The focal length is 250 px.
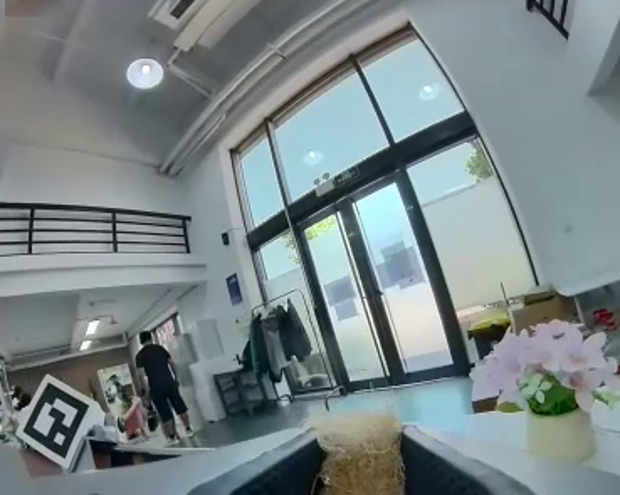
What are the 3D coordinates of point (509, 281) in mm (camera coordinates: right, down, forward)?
(1900, 250, 1952)

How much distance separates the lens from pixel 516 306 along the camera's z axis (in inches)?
61.81

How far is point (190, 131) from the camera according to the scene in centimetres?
421.2

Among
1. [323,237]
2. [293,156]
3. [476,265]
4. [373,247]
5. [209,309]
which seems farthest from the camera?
[209,309]

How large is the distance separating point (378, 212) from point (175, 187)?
404.2cm

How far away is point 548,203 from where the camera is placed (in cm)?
161.9

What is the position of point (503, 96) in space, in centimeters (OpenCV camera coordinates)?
(175.3, -158.2, 192.5)

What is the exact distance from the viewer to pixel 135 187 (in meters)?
4.25

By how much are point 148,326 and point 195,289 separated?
2.68 metres

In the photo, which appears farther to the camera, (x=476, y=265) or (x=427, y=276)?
(x=427, y=276)

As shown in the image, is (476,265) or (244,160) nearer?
(476,265)

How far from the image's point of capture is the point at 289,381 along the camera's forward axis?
11.531 ft

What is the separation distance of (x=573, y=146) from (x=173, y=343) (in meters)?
6.10

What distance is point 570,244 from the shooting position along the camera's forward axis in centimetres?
146.6

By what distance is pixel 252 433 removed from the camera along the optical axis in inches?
95.89

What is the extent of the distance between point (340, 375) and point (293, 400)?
965 millimetres

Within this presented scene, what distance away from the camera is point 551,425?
173mm

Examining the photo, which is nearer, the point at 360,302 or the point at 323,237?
the point at 360,302

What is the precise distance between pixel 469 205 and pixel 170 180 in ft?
16.74

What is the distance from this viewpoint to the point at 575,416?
0.15 meters

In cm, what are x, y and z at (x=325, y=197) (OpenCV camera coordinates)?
(18.3, -64.6, 329.0)

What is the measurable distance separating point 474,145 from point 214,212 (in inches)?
153.15

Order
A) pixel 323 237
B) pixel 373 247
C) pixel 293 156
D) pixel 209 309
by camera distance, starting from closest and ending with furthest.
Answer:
pixel 373 247 < pixel 323 237 < pixel 293 156 < pixel 209 309
